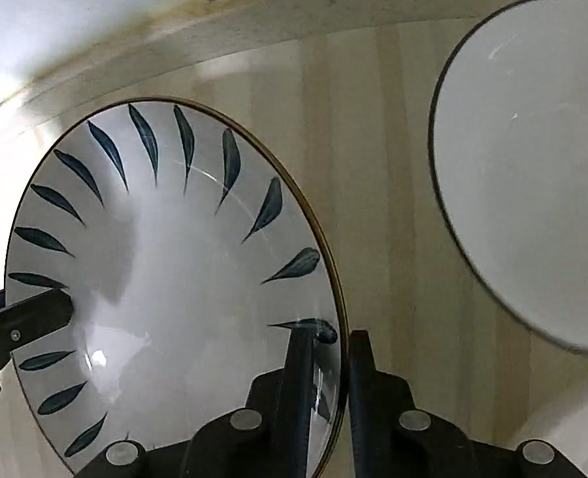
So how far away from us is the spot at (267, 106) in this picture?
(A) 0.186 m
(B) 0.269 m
A
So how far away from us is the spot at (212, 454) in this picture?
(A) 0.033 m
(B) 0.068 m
B
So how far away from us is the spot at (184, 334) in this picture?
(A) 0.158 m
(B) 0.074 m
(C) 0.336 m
A
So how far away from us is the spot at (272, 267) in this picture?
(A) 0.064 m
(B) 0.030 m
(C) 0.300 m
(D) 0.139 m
D
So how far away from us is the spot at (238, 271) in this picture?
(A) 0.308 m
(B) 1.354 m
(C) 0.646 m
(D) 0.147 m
D
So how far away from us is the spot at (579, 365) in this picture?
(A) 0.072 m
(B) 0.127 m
B
